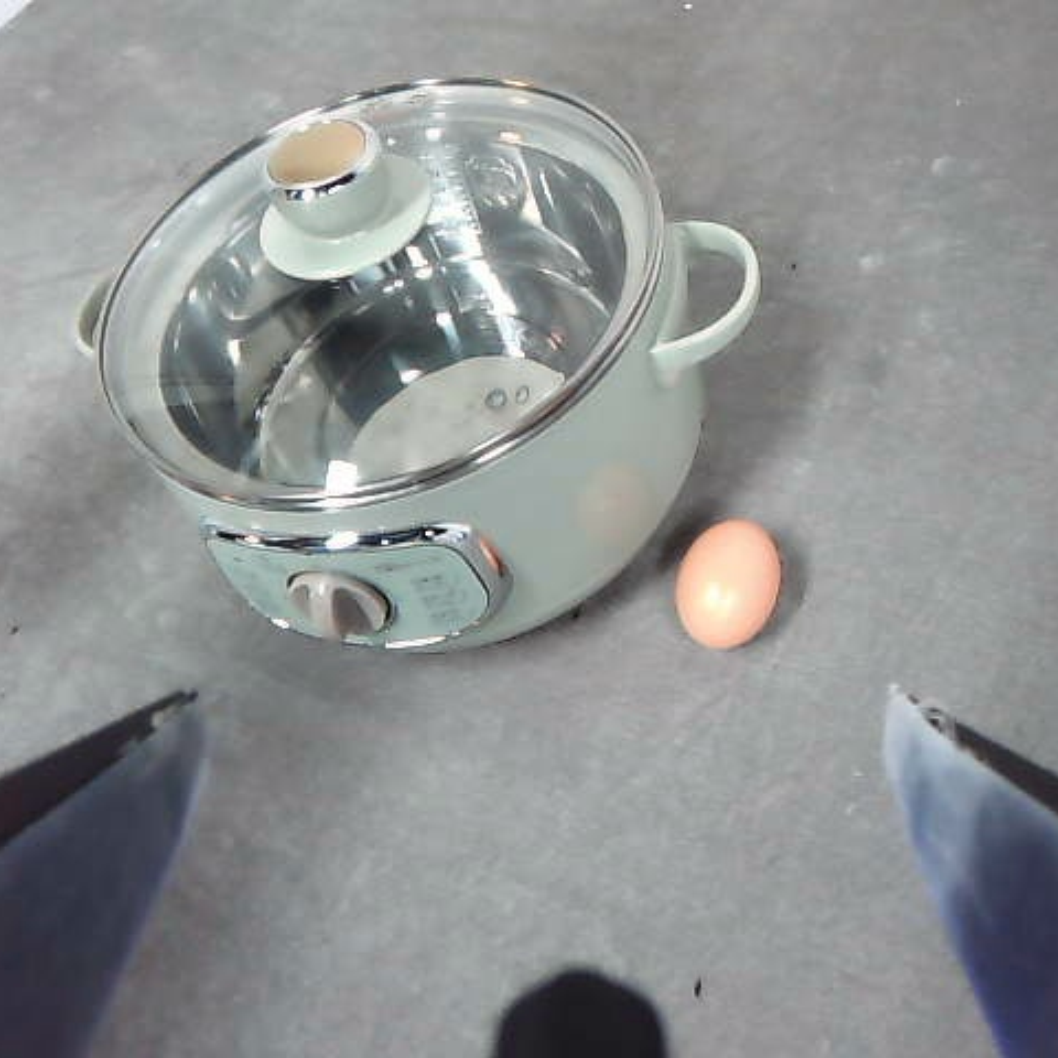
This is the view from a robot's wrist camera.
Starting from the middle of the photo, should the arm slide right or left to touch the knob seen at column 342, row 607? left
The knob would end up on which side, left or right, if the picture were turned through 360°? left
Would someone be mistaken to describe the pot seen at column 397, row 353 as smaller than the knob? yes
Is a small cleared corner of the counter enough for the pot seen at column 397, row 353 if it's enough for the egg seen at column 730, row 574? no
